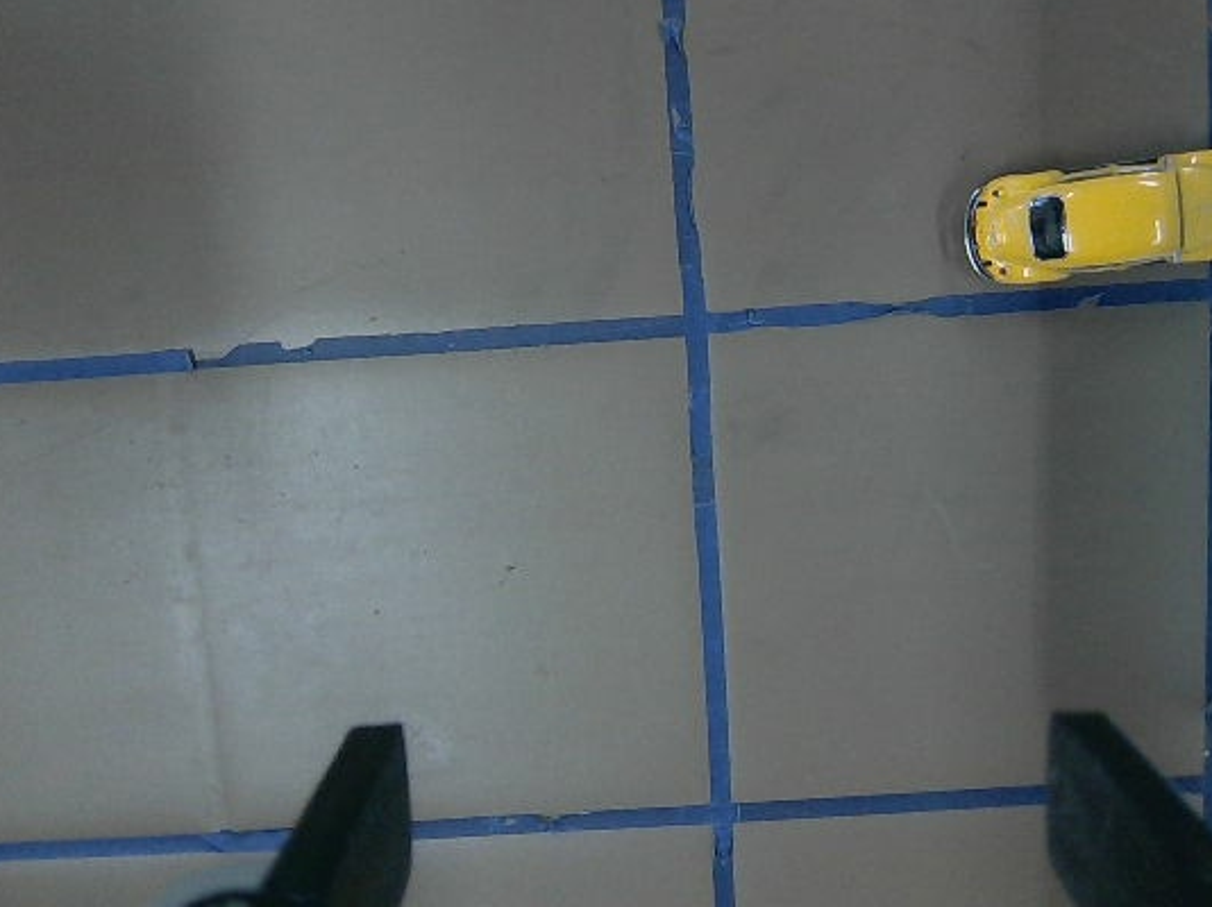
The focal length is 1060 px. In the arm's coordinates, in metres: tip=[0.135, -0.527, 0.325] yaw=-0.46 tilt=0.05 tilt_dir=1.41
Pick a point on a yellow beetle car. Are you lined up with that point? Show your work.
Yellow beetle car: pixel (1038, 227)
Going straight down, the gripper lands at: (681, 441)
Gap right in the picture: about 0.151 m
Gap up in the picture: about 0.093 m
Picture right, in the arm's axes = (cos(yaw), sin(yaw)) = (cos(-0.46), sin(-0.46)) = (0.896, -0.444)
Picture up, in the arm's axes = (-sin(yaw), cos(yaw)) = (0.444, 0.896)
Move = gap right * picture right + gap up * picture up = 0.151 * (0.896, -0.444) + 0.093 * (0.444, 0.896) = (0.177, 0.016) m
Goal = tip + move = (0.135, -0.527) + (0.177, 0.016) = (0.312, -0.511) m
Distance to move = sqrt(0.177^2 + 0.016^2) = 0.178 m
Lined up (within 0.02 m)? 0.178 >= 0.02, so no
